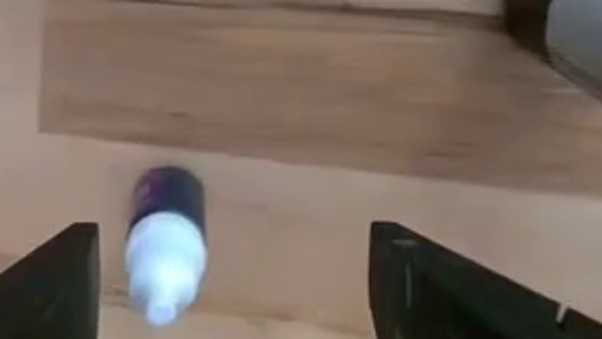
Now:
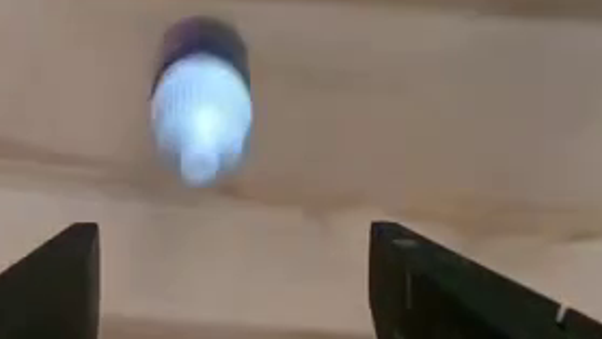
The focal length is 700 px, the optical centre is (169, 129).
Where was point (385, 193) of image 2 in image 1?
[316, 307]
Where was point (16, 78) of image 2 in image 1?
[11, 204]
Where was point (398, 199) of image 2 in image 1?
[326, 313]
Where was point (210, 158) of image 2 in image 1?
[170, 301]
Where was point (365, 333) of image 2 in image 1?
out of view
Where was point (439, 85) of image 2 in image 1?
[362, 226]
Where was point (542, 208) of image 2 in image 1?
hidden
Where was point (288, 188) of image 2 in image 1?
[236, 302]
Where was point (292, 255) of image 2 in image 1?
out of view
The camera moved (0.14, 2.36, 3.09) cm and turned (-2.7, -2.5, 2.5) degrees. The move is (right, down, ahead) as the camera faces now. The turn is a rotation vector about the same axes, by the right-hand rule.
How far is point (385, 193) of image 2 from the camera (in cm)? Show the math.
Match in image 1: (316, 307)
Lens distortion: small
Without the rotation = (316, 307) rotated by (2.7, 2.5, -2.5) degrees = (353, 267)
Disparity in y = 267 − 193 = 74 px
Pixels from centre = 267 − 129 = 138 px
Depth = (focal length × move down − pixels from centre × move ahead) / disparity = (700 × 2.36 − 138 × 3.09) / 74 = (1652 − 426.42) / 74 = 1225.58 / 74 = 16.6 cm
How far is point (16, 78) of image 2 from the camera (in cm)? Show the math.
Match in image 1: (11, 204)
Lens distortion: small
Without the rotation = (11, 204) rotated by (2.7, 2.5, -2.5) degrees = (46, 176)
Disparity in y = 176 − 78 = 98 px
Pixels from centre = 176 − 129 = 47 px
Depth = (focal length × move down − pixels from centre × move ahead) / disparity = (700 × 2.36 − 47 × 3.09) / 98 = (1652 − 145.23) / 98 = 1506.77 / 98 = 15.4 cm
